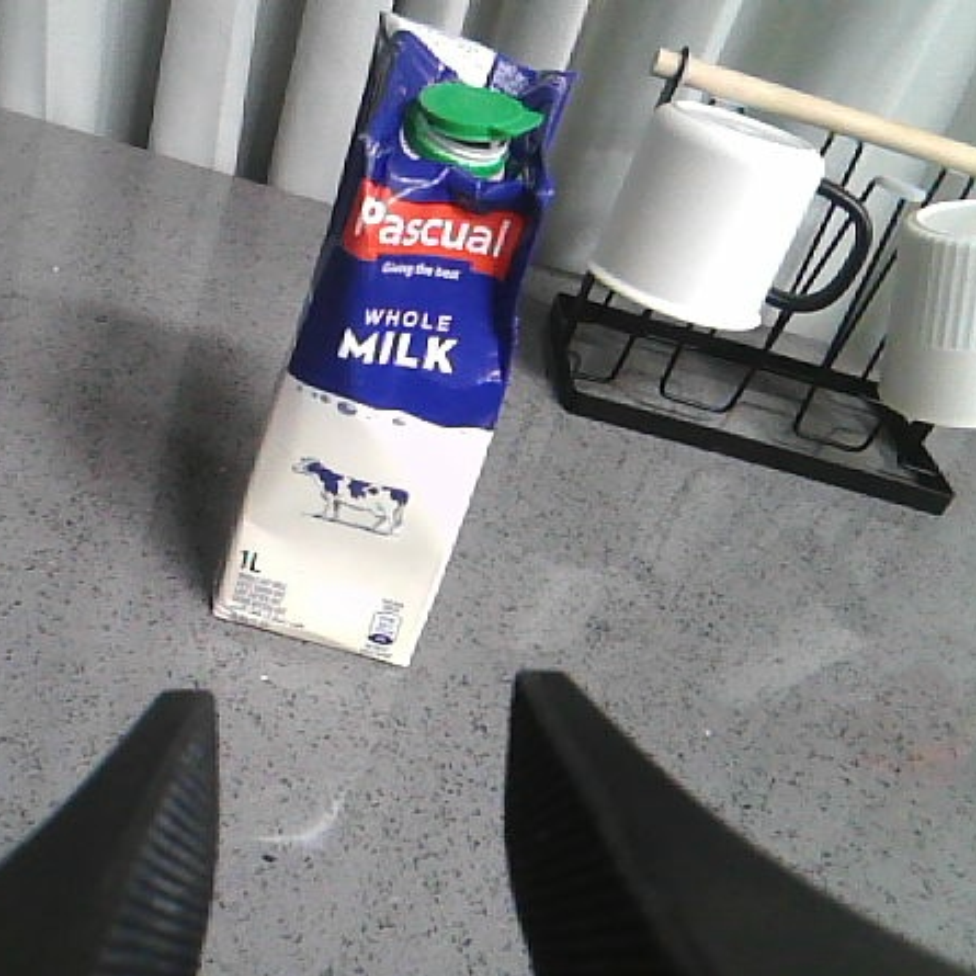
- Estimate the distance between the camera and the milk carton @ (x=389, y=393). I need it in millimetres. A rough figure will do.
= 318
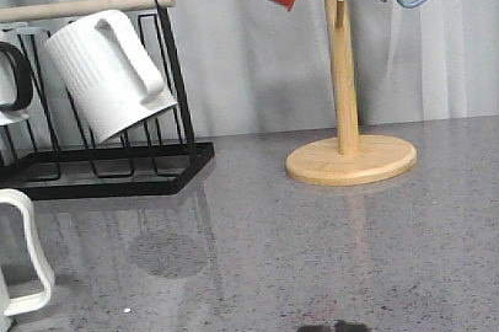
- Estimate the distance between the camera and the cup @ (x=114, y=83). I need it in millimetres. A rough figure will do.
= 541
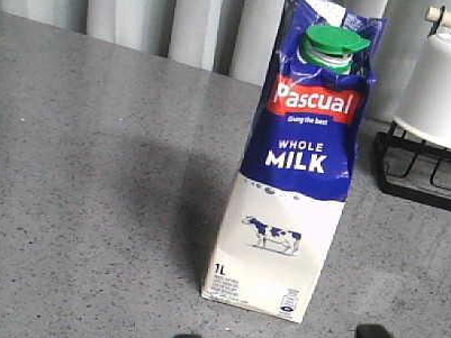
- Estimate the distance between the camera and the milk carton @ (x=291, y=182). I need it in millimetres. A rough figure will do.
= 318
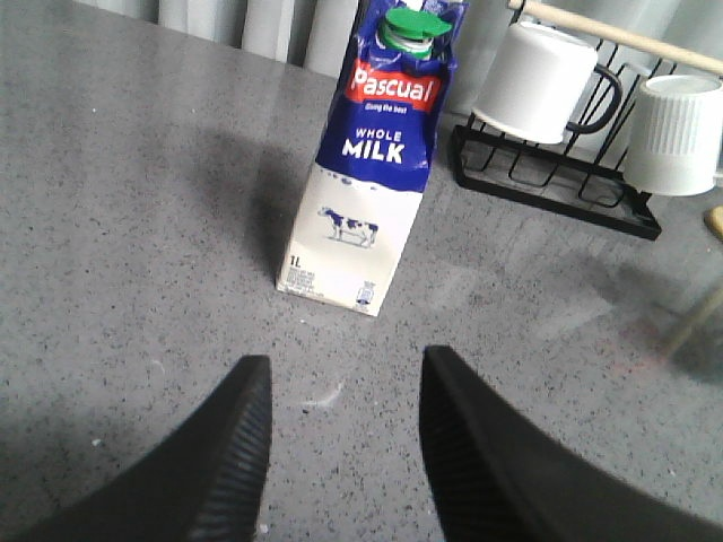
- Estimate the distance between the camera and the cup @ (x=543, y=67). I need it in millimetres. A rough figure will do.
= 482
